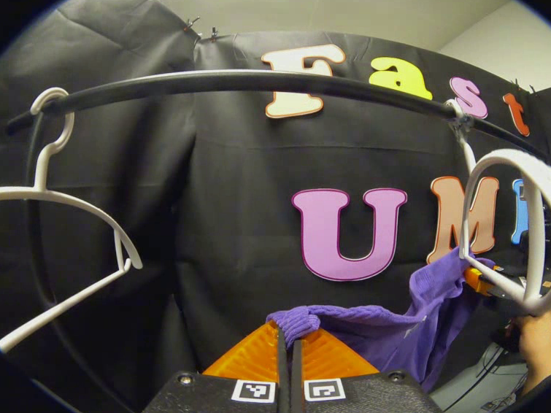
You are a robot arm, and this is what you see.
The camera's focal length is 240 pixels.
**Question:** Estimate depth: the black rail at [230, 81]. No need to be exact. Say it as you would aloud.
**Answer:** Thirteen centimetres.

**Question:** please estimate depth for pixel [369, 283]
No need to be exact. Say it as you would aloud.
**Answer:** Fifty-seven centimetres.

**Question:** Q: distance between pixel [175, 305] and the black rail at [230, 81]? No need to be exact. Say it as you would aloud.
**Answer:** Sixty-six centimetres.

